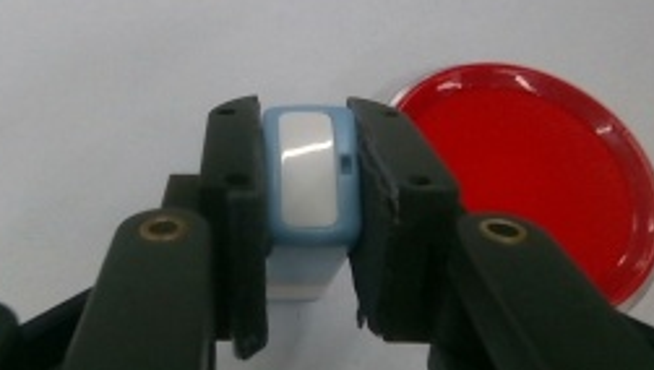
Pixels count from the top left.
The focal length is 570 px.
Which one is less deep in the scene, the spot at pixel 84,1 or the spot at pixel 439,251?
The spot at pixel 439,251
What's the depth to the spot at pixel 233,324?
90mm
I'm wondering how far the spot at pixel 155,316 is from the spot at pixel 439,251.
45mm
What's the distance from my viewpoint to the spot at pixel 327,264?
108mm
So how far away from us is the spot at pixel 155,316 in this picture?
61mm
